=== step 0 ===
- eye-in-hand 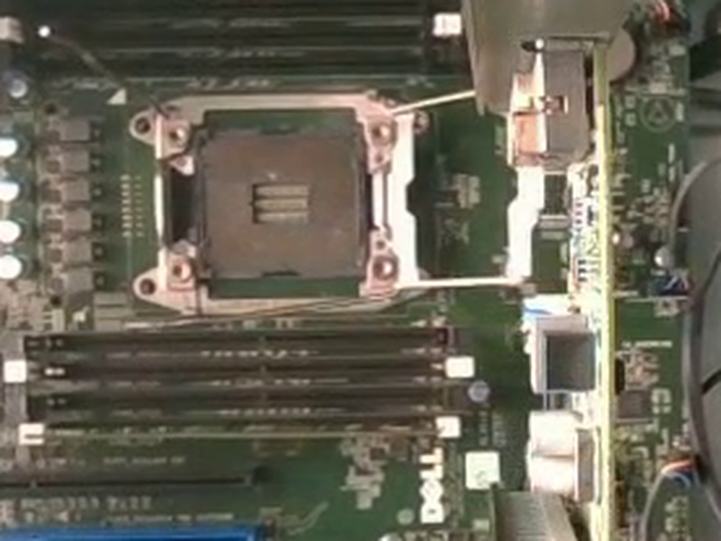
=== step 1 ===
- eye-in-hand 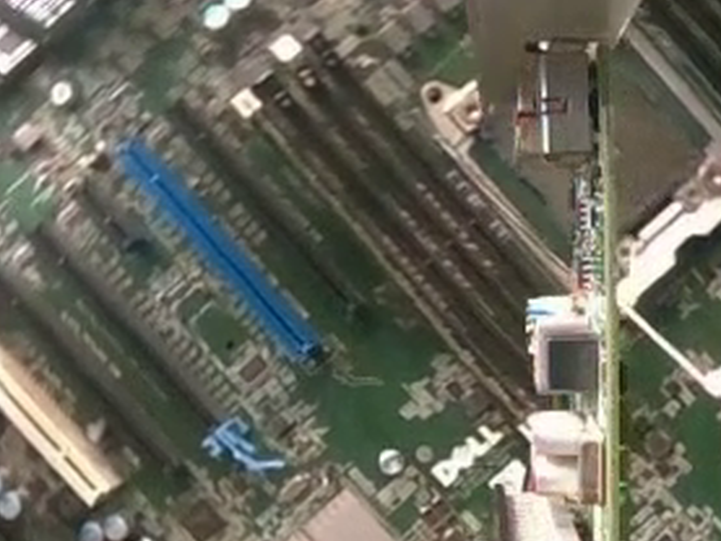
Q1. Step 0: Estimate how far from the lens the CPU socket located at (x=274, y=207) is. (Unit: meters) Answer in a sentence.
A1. It's 0.365 meters away.

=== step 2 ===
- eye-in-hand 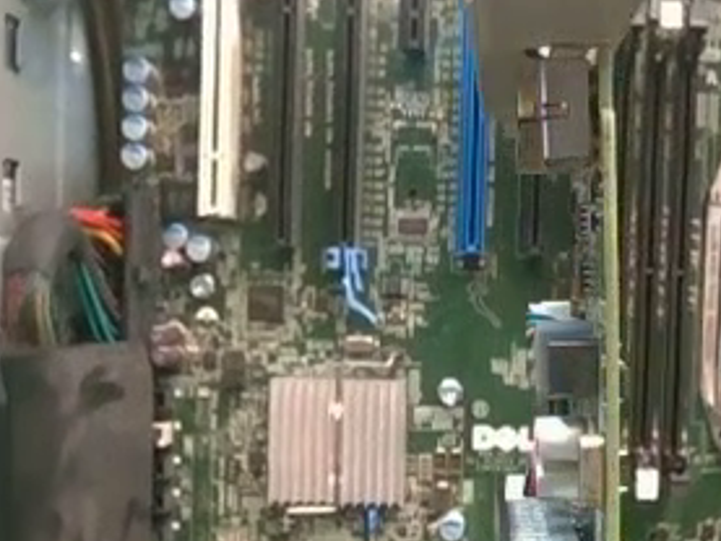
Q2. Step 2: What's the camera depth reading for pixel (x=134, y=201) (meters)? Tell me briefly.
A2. About 0.330 meters.

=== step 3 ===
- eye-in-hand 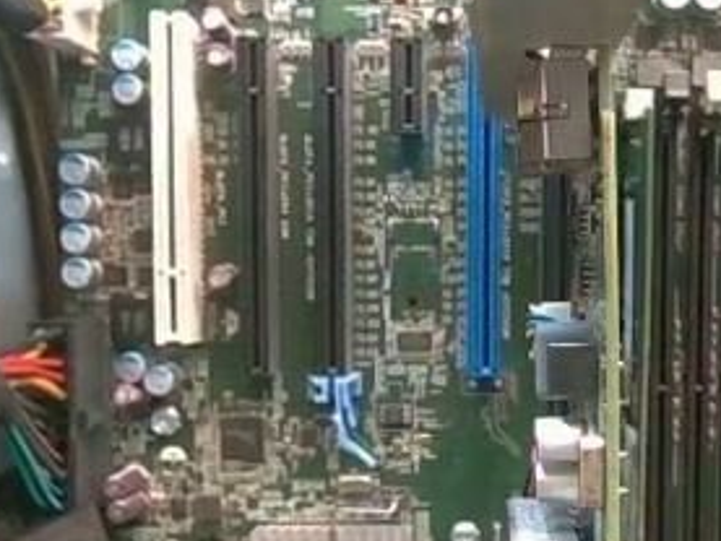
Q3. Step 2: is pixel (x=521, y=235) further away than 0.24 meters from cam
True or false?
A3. true

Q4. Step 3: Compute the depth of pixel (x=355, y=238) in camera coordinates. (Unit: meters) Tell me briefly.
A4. Roughly 0.285 meters.

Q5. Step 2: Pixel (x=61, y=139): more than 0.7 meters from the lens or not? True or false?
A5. false

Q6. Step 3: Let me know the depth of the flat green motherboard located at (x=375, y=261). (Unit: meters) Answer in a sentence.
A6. I'd estimate 0.284 meters.

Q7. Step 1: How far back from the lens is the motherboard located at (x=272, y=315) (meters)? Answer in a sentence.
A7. The camera is 0.342 meters from the motherboard located at (x=272, y=315).

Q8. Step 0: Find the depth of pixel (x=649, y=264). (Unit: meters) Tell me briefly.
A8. 0.352 meters, roughly.

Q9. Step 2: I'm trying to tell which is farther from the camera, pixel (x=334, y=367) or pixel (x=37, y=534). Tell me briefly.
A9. Pixel (x=334, y=367), by depth.

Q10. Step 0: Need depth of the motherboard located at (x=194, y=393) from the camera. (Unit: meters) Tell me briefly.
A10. Maybe 0.363 meters.

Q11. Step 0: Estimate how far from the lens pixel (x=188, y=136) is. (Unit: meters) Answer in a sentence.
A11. It's 0.367 meters away.

